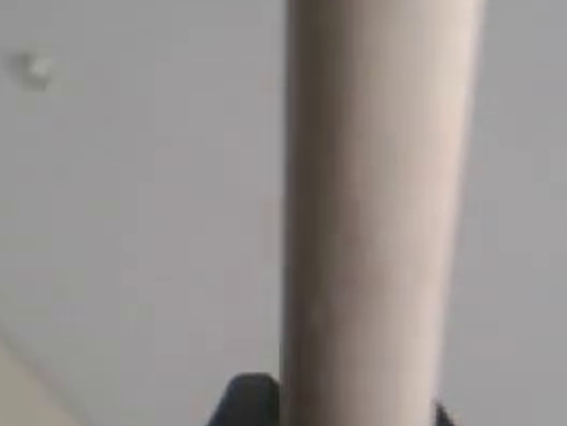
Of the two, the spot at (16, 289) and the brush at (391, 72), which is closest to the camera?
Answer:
The brush at (391, 72) is closer to the camera.
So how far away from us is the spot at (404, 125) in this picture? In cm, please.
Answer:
Roughly 6.7 cm from the viewpoint.
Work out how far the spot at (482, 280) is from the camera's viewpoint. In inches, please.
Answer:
Roughly 18.4 in.
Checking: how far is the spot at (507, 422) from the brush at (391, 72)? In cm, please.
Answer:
Roughly 43.3 cm in a straight line.
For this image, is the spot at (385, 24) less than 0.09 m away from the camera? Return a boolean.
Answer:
true
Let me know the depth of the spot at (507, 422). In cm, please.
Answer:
Somewhere near 47.5 cm.
